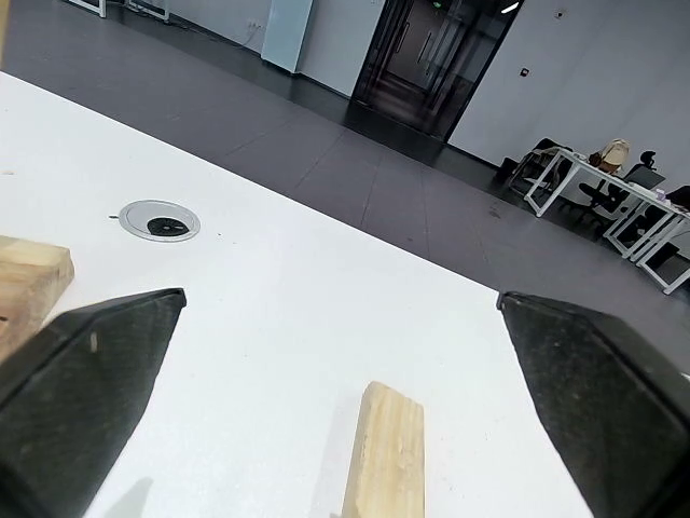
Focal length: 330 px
the depth at the spot at (320,336) in mm? A rough figure will do. Reply in plain English.

The picture puts the spot at (320,336) at a depth of 245mm.

For this image, determine the depth of the round grommet at (160,219). (in mm) A rough figure will do. Reply in plain English.

The round grommet at (160,219) sits 275mm from the camera.

Give me the depth of the spot at (115,404). (in mm) A rough figure will do. Reply in plain English.

The depth of the spot at (115,404) is 70mm.

